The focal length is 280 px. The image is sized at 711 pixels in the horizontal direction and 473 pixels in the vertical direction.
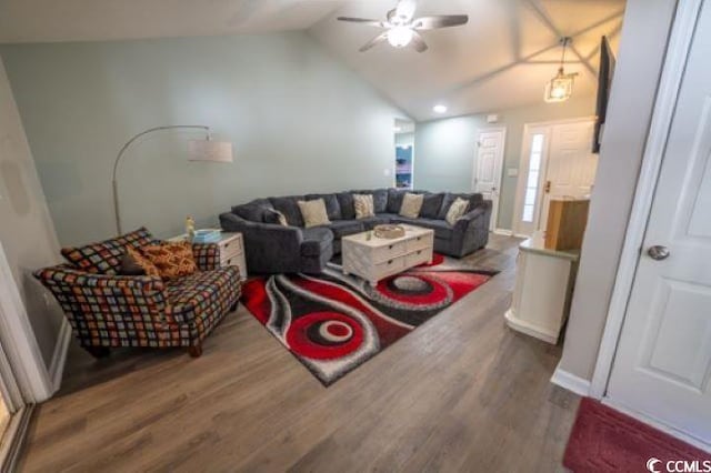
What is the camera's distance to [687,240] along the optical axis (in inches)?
48.7

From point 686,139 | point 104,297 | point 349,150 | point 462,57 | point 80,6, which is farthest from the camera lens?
point 349,150

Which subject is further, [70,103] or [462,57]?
[462,57]

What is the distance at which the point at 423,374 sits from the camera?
1.77m

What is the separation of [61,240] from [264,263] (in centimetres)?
190

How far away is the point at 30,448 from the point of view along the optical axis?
1.36m

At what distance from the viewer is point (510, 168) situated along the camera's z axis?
5.07 m

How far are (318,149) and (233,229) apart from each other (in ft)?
7.00

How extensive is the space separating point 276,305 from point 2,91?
2.73 meters

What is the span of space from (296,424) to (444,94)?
5292mm

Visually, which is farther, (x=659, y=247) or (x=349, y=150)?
(x=349, y=150)

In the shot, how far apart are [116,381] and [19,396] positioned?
0.42 metres

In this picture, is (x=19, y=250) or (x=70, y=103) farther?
(x=70, y=103)

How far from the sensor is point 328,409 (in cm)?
153

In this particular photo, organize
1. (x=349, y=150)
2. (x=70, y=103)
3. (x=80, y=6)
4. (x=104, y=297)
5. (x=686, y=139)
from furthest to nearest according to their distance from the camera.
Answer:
(x=349, y=150), (x=70, y=103), (x=80, y=6), (x=104, y=297), (x=686, y=139)

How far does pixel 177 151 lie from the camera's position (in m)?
3.30

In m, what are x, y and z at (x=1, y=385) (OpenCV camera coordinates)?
(-1.88, 0.79, 1.49)

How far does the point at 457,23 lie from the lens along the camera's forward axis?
2.46m

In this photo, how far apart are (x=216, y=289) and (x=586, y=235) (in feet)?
7.76

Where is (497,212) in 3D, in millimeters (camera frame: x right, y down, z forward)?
(2717, -458, 5379)

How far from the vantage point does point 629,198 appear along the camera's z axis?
4.38 ft

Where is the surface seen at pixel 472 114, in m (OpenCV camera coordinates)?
(2.24, -2.33, 5.37)

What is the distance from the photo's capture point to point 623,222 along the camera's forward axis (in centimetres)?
137
